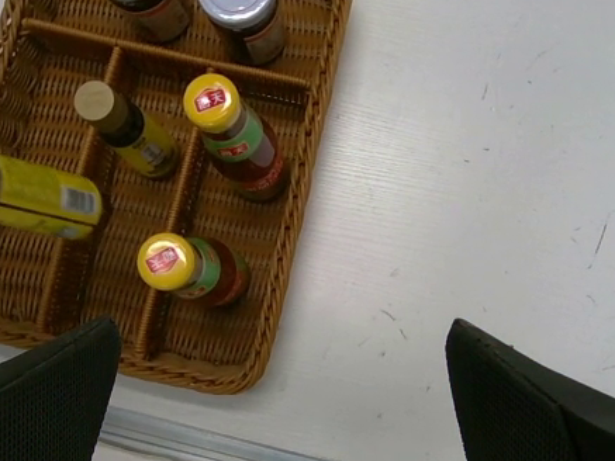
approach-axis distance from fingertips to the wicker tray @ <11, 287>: 22.5 cm
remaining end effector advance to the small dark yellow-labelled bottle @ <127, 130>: 24.5 cm
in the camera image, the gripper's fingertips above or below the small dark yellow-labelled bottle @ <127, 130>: below
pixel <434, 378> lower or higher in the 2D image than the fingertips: lower
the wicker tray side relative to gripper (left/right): left
